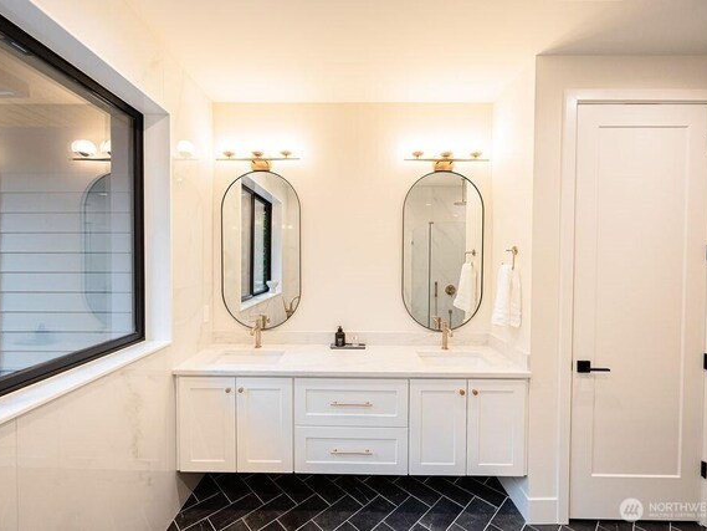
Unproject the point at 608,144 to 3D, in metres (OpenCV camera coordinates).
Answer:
(1.41, -0.67, 2.05)

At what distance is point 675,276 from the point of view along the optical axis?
206 centimetres

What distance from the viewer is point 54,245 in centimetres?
142

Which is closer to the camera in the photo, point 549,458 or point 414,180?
point 549,458

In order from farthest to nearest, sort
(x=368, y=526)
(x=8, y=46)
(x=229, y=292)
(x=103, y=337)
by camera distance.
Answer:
(x=229, y=292)
(x=368, y=526)
(x=103, y=337)
(x=8, y=46)

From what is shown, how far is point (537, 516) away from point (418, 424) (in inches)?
32.3

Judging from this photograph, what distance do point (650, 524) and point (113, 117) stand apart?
362 centimetres

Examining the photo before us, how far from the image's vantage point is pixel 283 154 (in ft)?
8.59

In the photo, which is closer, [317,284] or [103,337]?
[103,337]

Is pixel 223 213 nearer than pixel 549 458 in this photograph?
No

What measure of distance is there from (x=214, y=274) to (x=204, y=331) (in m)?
0.42

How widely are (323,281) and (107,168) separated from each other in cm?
149

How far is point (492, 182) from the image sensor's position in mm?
2685

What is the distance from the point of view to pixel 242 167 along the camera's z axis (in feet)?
8.80

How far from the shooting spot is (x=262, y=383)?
2.09m

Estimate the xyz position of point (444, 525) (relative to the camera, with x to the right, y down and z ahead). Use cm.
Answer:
(51, 147, 207)

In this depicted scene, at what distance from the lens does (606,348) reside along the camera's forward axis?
207cm

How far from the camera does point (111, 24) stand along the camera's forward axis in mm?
1510

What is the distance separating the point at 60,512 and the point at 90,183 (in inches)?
51.9

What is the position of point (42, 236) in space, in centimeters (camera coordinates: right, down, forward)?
(-120, -11, 136)

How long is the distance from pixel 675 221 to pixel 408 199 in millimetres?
1530

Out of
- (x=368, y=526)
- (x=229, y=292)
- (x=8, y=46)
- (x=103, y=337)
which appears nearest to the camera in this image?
(x=8, y=46)

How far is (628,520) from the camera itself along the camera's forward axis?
6.82 ft
